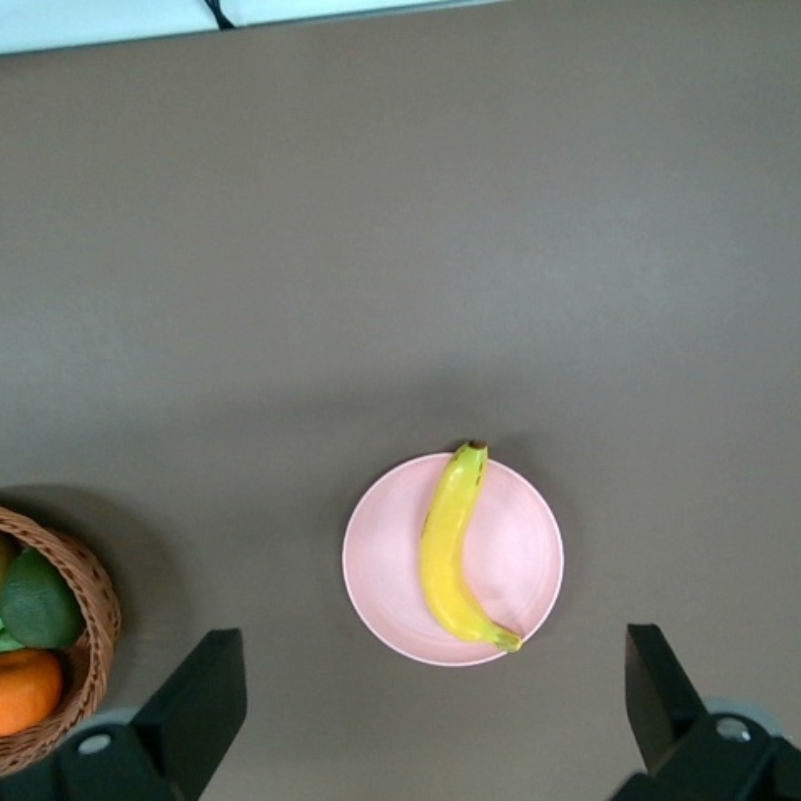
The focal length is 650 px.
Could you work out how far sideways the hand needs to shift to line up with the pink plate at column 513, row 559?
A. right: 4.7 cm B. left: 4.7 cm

A. right: 4.7 cm

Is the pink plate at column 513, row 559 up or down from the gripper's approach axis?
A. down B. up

A. down

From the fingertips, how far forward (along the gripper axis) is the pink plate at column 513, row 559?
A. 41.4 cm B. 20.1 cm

A. 41.4 cm

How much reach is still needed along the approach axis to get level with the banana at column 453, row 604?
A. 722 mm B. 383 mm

B. 383 mm

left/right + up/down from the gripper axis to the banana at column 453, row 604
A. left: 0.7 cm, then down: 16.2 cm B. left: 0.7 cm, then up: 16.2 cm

A. left: 0.7 cm, then down: 16.2 cm

